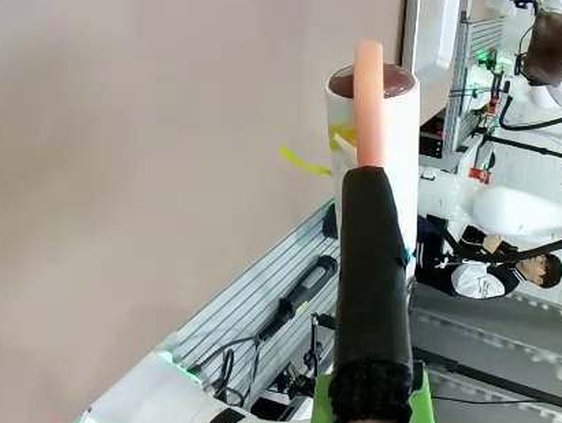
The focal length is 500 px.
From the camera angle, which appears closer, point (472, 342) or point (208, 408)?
point (208, 408)

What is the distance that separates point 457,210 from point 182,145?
32.51 inches

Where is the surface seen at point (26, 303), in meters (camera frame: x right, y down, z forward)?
(-0.182, 0.062, 0.318)

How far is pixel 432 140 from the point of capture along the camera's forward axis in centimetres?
221.7

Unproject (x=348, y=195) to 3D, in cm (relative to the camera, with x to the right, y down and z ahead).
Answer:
(2.2, -0.6, 16.4)

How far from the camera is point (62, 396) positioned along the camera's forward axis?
1.185 ft

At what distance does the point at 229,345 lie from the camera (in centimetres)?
84.6

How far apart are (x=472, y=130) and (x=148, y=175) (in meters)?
2.363

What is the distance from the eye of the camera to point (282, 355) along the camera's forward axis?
1052 millimetres

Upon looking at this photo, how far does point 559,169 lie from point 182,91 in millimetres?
3725

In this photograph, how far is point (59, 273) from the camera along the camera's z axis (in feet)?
1.113

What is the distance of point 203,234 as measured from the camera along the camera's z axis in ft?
1.582

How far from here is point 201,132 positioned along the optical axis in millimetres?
439

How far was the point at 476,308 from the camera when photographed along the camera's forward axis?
389.3 cm

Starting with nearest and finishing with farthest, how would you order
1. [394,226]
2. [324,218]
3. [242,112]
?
1. [394,226]
2. [242,112]
3. [324,218]

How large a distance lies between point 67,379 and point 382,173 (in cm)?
32.2

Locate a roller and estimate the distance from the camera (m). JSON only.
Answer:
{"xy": [371, 126], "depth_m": 0.180}

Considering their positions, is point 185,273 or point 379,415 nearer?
point 379,415
